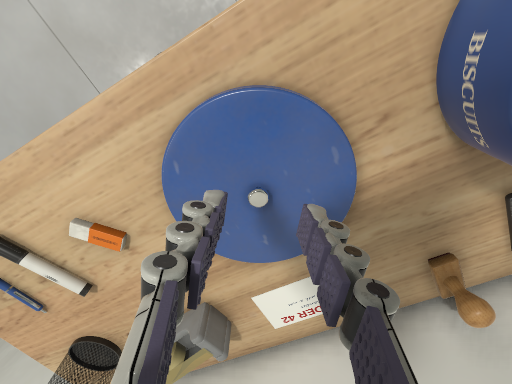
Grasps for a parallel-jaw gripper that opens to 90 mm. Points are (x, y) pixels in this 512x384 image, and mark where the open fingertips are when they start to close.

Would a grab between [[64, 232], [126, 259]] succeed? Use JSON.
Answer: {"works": false, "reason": "slips"}

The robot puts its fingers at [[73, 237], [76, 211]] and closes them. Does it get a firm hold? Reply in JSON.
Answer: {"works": true}

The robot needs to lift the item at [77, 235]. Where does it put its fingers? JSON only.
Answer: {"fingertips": [[98, 246], [102, 218]]}

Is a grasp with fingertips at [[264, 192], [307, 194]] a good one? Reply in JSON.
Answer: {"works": false, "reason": "finger_hits_object"}

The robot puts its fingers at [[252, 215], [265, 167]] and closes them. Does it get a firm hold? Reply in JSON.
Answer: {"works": true}

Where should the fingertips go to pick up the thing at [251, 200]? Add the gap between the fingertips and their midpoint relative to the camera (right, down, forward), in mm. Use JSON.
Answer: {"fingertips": [[236, 192], [279, 193]], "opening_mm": 43, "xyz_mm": [2, 1, 272]}

